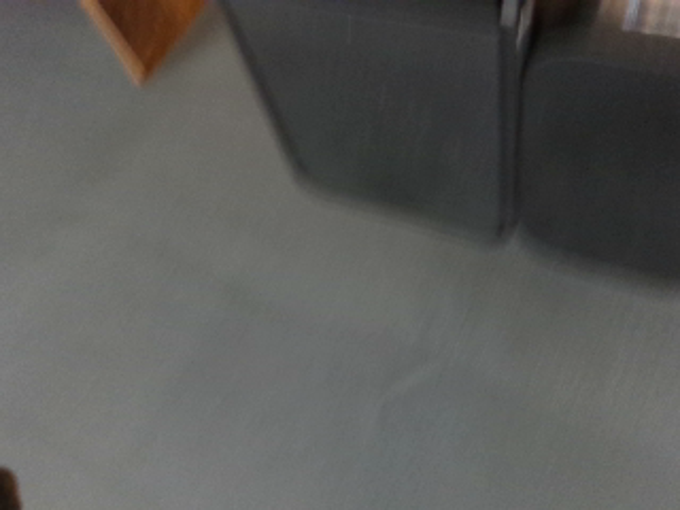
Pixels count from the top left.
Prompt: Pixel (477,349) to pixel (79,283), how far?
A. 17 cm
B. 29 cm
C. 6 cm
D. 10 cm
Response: B

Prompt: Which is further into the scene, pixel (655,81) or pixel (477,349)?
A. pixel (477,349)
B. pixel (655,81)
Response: A

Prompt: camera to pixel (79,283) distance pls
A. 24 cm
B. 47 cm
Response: B

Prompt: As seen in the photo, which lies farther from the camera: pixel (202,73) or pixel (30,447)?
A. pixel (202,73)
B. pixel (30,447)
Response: A

